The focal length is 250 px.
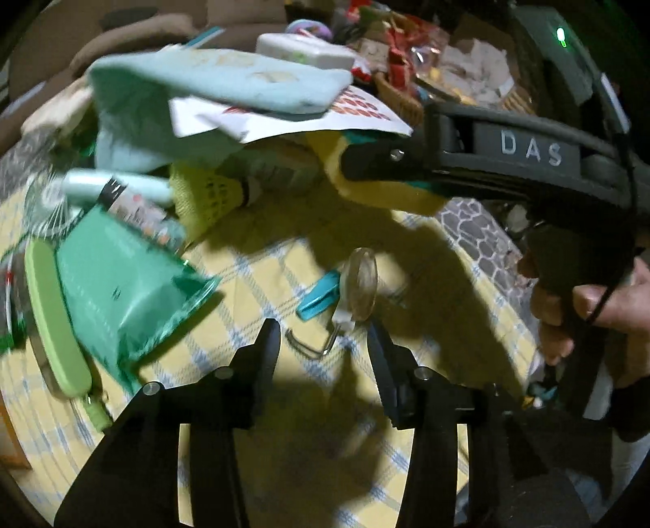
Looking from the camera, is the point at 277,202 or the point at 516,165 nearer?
the point at 516,165

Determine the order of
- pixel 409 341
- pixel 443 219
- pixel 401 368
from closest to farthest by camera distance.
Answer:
1. pixel 401 368
2. pixel 409 341
3. pixel 443 219

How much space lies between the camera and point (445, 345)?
0.612ft

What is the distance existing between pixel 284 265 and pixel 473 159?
0.149m

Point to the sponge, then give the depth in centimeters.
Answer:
[386, 190], 13.6 centimeters

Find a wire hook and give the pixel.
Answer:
[317, 354]

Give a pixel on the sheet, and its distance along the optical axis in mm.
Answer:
(317, 118), 115 mm

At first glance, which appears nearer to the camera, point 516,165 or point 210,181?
point 516,165

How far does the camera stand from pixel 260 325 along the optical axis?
16.0cm

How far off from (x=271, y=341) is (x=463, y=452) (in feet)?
0.597

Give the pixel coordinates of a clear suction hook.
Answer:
(361, 284)

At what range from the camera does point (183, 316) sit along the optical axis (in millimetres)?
123

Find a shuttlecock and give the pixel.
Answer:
(211,195)

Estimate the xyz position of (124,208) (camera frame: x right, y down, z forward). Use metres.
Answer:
(-0.137, -0.037, 0.131)

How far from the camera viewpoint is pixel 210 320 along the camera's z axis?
5.96 inches

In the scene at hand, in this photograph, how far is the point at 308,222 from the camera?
21.5 centimetres

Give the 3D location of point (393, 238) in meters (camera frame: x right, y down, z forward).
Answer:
(0.068, -0.023, 0.233)

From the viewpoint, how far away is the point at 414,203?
0.154 meters

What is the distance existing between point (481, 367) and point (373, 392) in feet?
0.379

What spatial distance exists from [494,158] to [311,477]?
0.611 ft

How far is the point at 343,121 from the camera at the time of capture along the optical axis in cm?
12.2

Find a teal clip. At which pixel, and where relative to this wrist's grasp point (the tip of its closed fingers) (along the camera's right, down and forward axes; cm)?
(319, 298), offset (-0.2, -1.1, 3.6)

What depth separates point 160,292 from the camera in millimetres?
117
